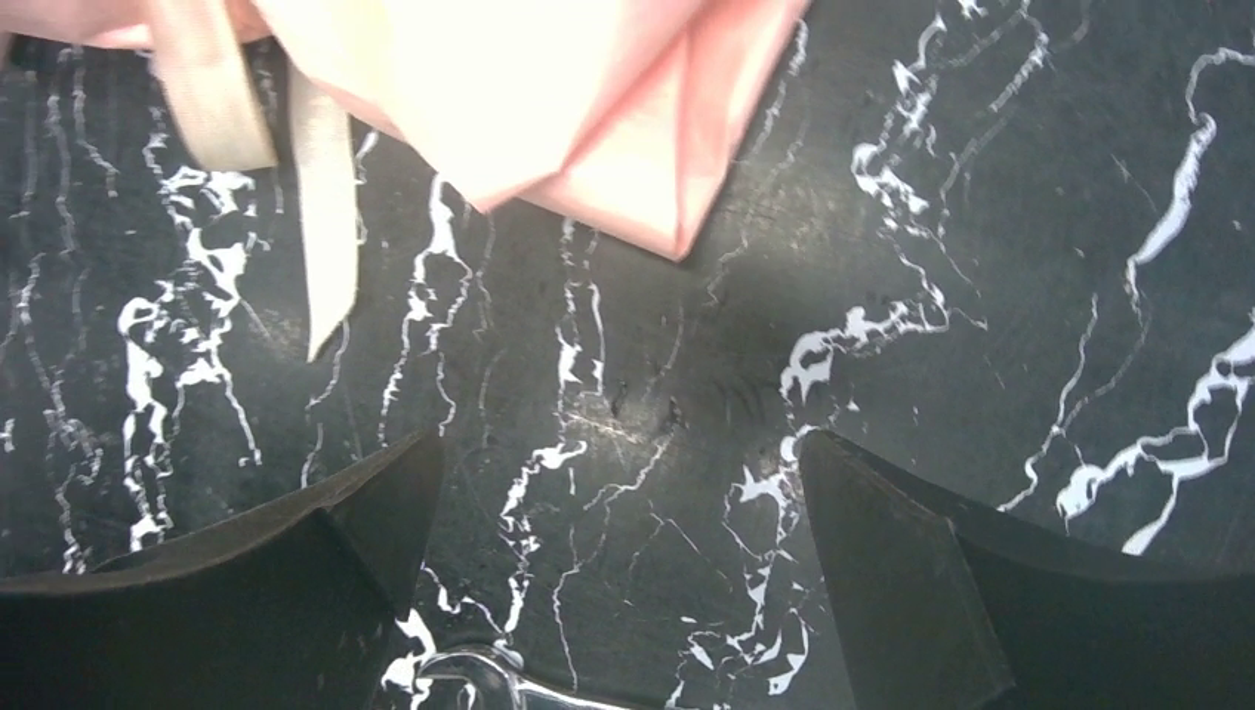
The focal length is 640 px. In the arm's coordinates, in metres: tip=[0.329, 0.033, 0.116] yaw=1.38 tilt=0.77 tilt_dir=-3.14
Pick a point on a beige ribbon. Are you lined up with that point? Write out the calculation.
Beige ribbon: at (197, 55)
Where the gripper would land, going straight down: (668, 381)
Error right in the picture ≈ -0.149 m
Error up in the picture ≈ 0.114 m
Picture right, in the arm's axes = (cos(yaw), sin(yaw)) = (cos(1.38), sin(1.38)) = (0.190, 0.982)
Picture up, in the arm's axes = (-sin(yaw), cos(yaw)) = (-0.982, 0.190)
Move = error right × picture right + error up × picture up = -0.149 × (0.190, 0.982) + 0.114 × (-0.982, 0.190) = (-0.140, -0.125) m
Target = tip + move = (0.329, 0.033) + (-0.140, -0.125) = (0.189, -0.092) m
Distance to move = √((-0.140)² + (-0.125)²) = 0.188 m
Lined up (within 0.02 m)? 0.188 ≥ 0.02, so no
